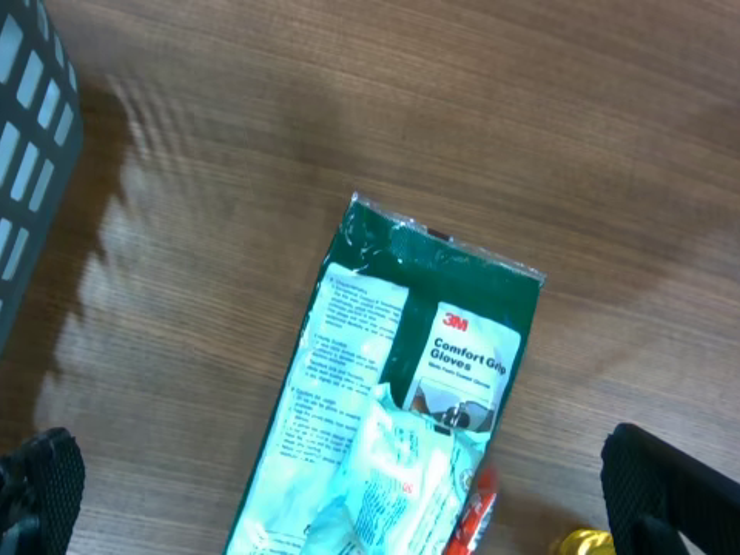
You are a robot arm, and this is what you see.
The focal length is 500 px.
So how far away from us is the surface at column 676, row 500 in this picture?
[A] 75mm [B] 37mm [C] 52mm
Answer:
A
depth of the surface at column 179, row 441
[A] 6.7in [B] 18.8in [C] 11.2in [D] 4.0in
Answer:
C
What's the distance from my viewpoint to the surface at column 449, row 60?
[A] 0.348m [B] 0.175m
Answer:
A
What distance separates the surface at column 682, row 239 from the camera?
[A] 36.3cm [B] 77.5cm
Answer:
A
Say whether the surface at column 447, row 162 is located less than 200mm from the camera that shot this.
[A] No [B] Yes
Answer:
A
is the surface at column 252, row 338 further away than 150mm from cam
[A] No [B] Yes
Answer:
B
